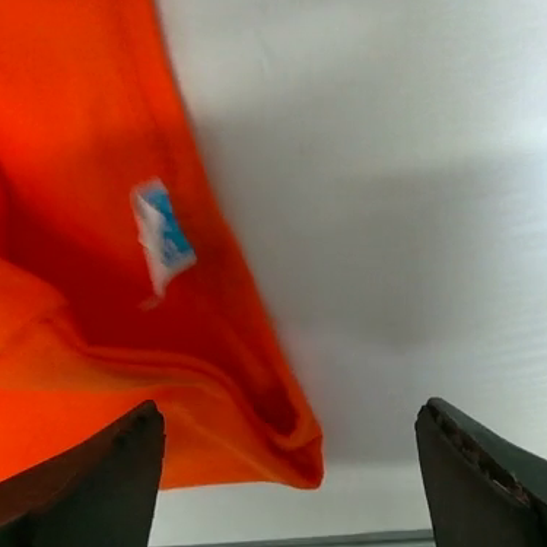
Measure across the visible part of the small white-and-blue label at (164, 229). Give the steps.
Physical size ≈ 2.6 cm
Edge pixels: (158, 180), (171, 280)
Size in the image = sqrt((171 - 158)^2 + (280 - 180)^2) = 101 px
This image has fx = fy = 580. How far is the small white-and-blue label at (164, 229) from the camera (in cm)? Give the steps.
Depth = focal length * physical size / size in the image = 580 * 2.6 / 101 = 14.9 cm
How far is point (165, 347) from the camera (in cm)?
16.6
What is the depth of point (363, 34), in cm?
12.1
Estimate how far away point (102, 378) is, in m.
0.16
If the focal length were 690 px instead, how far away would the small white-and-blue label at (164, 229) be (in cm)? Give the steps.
Depth = focal length * physical size / size in the image = 690 * 2.6 / 101 = 17.8 cm
